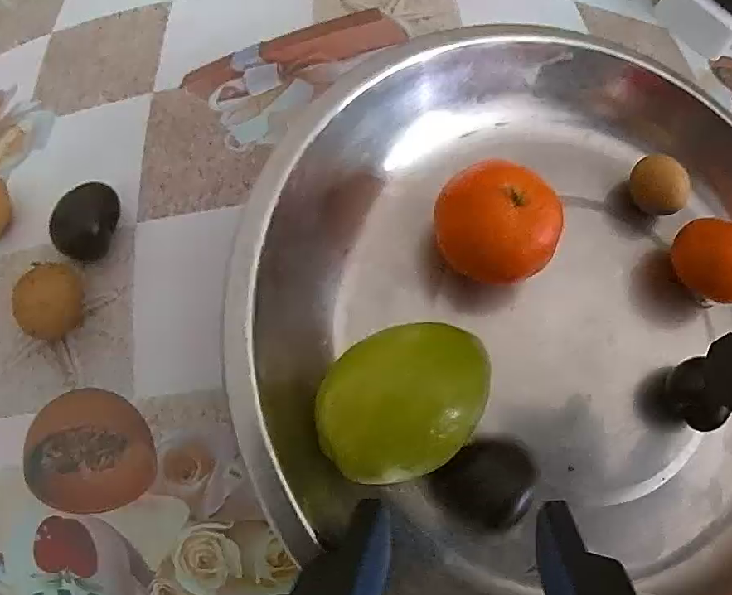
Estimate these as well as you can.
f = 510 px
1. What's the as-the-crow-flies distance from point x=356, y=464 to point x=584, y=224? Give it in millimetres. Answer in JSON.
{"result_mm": 123}
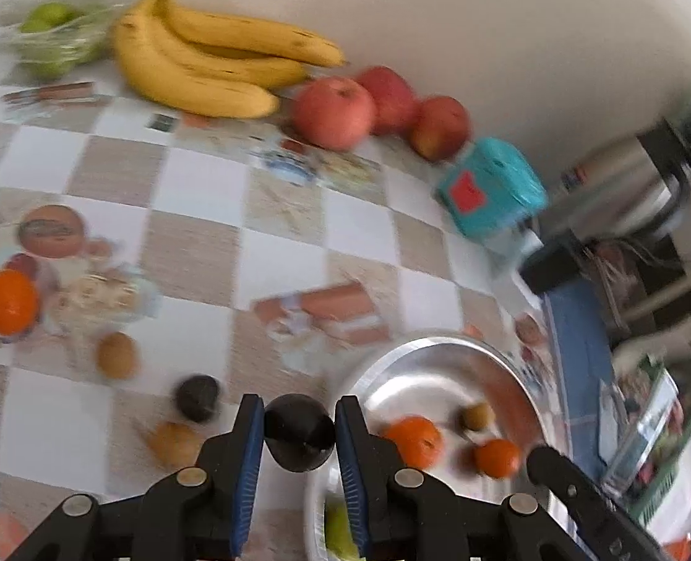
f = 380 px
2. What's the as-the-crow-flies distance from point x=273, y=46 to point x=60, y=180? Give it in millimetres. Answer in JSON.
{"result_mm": 224}
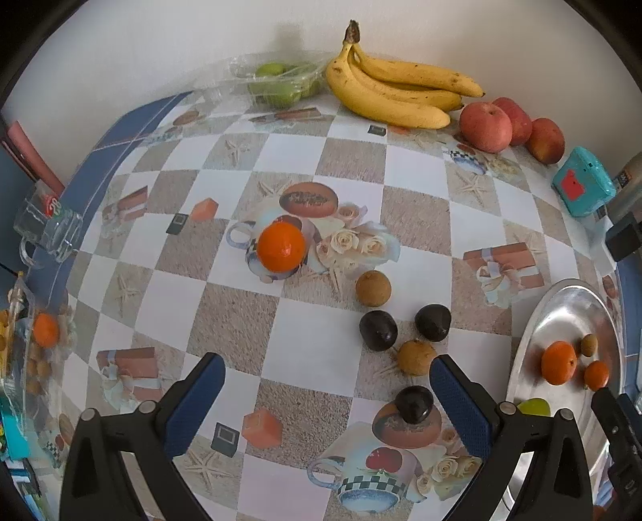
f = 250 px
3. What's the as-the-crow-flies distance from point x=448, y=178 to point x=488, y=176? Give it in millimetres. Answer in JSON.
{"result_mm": 64}
